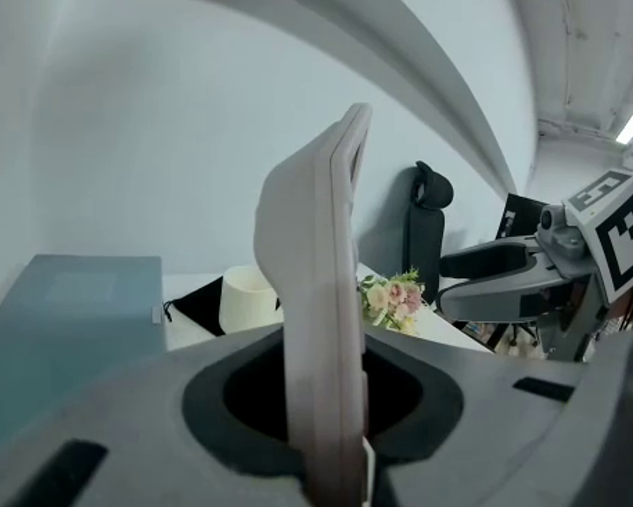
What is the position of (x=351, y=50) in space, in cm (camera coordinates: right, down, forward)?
(9.8, -55.4, 41.3)

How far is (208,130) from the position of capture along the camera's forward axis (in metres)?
0.354

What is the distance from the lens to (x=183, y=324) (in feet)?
1.000

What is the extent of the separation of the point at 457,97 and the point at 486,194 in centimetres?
132.4

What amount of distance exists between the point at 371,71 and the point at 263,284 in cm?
65.9

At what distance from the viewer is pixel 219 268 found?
0.503 metres

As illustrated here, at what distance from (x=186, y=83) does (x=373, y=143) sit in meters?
0.545

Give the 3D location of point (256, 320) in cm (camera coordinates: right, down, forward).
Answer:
(-8.6, 9.9, 29.9)

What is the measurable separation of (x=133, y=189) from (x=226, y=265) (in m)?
0.275

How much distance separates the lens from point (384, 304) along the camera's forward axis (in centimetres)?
36.8

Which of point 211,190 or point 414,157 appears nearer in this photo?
point 211,190

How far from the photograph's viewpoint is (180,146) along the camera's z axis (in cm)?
34.0

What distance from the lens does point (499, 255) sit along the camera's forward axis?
0.177 m

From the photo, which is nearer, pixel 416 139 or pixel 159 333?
pixel 159 333

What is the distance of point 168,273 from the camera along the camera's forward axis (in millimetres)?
434

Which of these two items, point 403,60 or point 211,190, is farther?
point 403,60

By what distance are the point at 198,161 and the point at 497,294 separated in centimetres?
49.9

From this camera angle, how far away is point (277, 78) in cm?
36.8

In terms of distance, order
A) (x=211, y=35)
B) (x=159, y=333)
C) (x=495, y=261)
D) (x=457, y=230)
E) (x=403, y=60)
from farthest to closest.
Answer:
(x=457, y=230) > (x=403, y=60) > (x=211, y=35) > (x=159, y=333) > (x=495, y=261)

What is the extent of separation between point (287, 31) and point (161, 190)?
0.460 m

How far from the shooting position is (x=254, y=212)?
493 millimetres

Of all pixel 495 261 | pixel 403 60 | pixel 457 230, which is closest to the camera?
pixel 495 261

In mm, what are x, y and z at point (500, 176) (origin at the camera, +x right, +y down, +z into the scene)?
(1909, -721, 1649)
